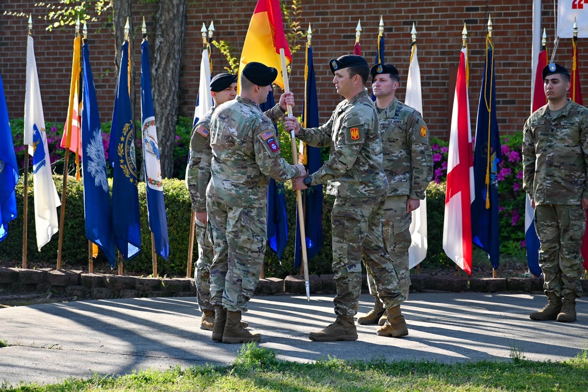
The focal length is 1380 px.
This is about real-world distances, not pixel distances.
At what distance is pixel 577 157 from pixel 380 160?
2524 mm

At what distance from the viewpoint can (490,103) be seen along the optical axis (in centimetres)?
1537

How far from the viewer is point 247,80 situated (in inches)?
400

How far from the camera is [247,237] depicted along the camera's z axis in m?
10.1

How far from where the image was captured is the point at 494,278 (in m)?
15.0

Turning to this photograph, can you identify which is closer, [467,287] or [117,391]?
[117,391]

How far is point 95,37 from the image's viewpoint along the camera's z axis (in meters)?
23.7

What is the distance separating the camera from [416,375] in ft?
27.8

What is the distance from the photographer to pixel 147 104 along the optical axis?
49.7ft

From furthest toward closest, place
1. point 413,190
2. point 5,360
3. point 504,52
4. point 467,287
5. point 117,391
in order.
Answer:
point 504,52, point 467,287, point 413,190, point 5,360, point 117,391

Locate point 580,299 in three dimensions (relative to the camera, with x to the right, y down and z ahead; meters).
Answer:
(2.90, 1.05, 13.99)

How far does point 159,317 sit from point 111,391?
15.3ft

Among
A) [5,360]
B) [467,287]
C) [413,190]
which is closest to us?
[5,360]

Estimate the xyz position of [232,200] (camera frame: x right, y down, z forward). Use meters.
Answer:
(-0.45, 0.03, 10.08)

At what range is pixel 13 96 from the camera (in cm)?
2445

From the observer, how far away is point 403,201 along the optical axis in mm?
11836

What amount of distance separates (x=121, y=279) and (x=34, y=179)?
165 cm

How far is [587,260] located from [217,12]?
410 inches

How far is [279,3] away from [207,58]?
8.77 feet

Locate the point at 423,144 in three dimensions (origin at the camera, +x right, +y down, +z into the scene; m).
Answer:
(1.11, -0.44, 11.79)

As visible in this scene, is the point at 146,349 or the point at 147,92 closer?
the point at 146,349

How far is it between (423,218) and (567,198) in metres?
2.81
